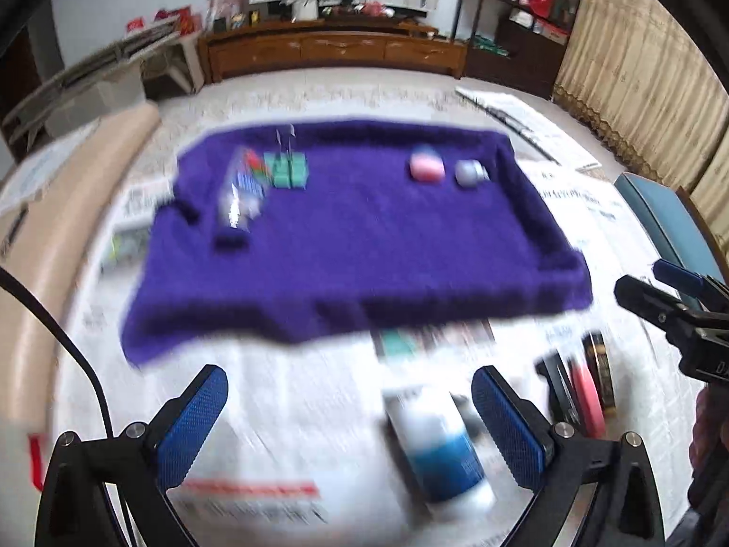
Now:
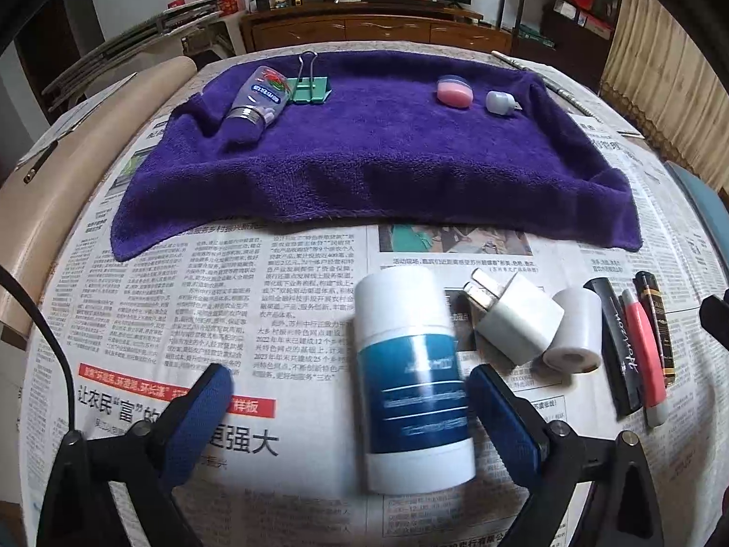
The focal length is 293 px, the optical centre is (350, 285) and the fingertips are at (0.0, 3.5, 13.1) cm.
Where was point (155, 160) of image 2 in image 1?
[155, 274]
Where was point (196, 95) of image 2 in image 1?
[177, 180]
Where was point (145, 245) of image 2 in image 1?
[159, 353]
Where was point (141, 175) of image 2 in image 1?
[146, 293]
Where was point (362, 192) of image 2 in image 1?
[359, 315]
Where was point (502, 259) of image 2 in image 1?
[469, 349]
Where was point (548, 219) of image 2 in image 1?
[511, 310]
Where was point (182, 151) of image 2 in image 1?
[177, 256]
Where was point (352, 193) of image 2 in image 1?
[352, 317]
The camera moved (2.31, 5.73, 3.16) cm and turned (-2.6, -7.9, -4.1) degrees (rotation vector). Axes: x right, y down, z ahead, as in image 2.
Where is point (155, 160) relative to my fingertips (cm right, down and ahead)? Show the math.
Match in image 1: (155, 274)
Lens distortion: too large to triangulate
Depth ≈ 15.0 cm
Right of the camera ≈ -13.0 cm
Down from the camera ≈ -8.3 cm
From the fingertips = (right, down, depth) − fingertips = (-13.0, -8.3, 15.0) − (0.0, 3.5, 13.1) = (-13.0, -11.8, 1.9) cm
Is that point where the fingertips would close? no
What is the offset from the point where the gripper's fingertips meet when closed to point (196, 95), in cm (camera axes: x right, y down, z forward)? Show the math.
Match in image 1: (177, 180)
Lens distortion: too large to triangulate
Depth ≈ 17.5 cm
Right of the camera ≈ -12.4 cm
Down from the camera ≈ -15.4 cm
From the fingertips = (right, down, depth) − fingertips = (-12.4, -15.4, 17.5) − (0.0, 3.5, 13.1) = (-12.4, -18.9, 4.4) cm
Is that point where the fingertips would close? no
